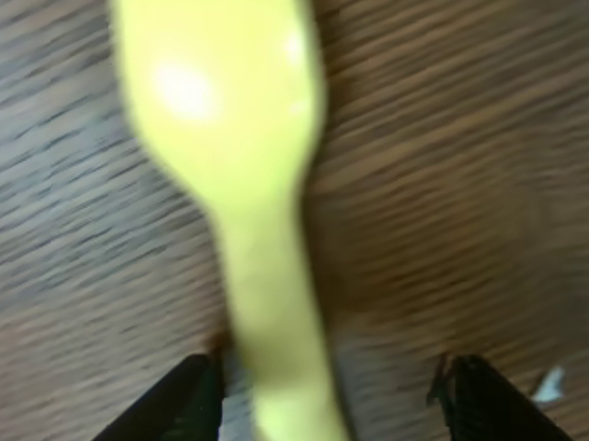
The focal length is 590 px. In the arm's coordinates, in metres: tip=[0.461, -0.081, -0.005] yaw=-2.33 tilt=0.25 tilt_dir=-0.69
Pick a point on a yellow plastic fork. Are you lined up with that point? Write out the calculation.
Yellow plastic fork: pixel (217, 49)
Spot straight below the gripper: (334, 371)
Error right in the picture ≈ -0.017 m
Error up in the picture ≈ 0.053 m
Picture right, in the arm's axes = (cos(yaw), sin(yaw)) = (cos(-2.33), sin(-2.33)) = (-0.688, -0.725)
Picture up, in the arm's axes = (-sin(yaw), cos(yaw)) = (0.725, -0.688)
Move = error right * picture right + error up * picture up = -0.017 * (-0.688, -0.725) + 0.053 * (0.725, -0.688) = (0.050, -0.024) m
New position = tip + move = (0.461, -0.081) + (0.050, -0.024) = (0.511, -0.105) m
Length of the move = sqrt(0.050^2 + (-0.024)^2) = 0.055 m
Lined up (within 0.02 m)? 0.055 >= 0.02, so no
